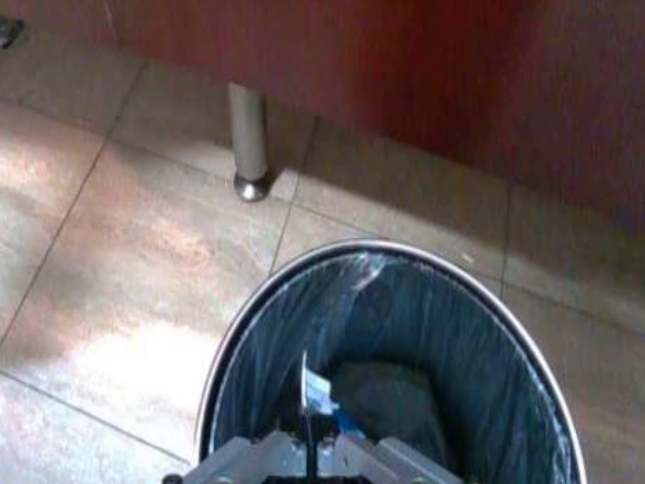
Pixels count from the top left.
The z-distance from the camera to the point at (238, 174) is 668 millimeters.
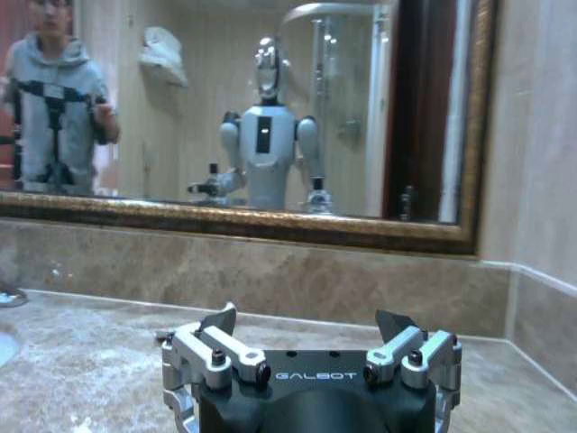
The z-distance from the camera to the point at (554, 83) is 557 millimeters.
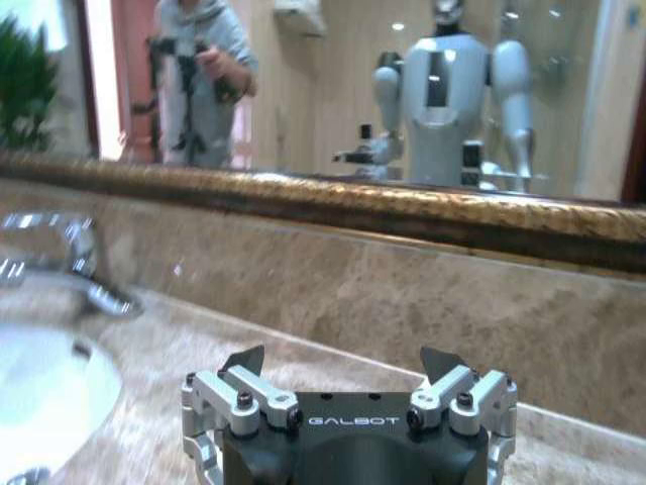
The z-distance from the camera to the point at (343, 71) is 2948 millimeters.
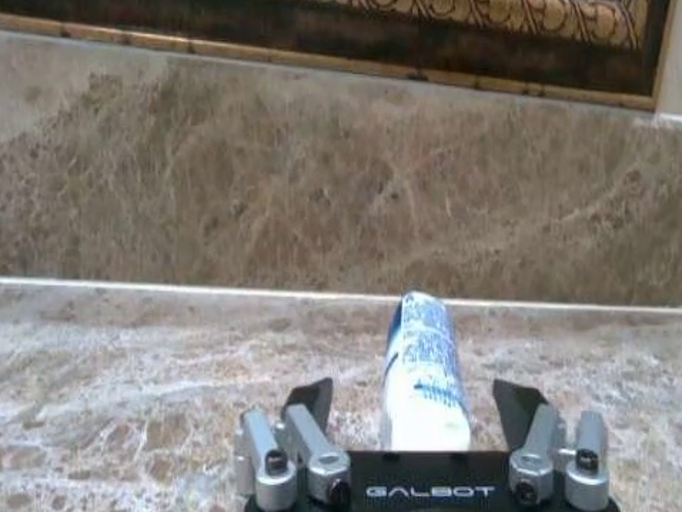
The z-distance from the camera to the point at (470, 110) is 333 millimeters.
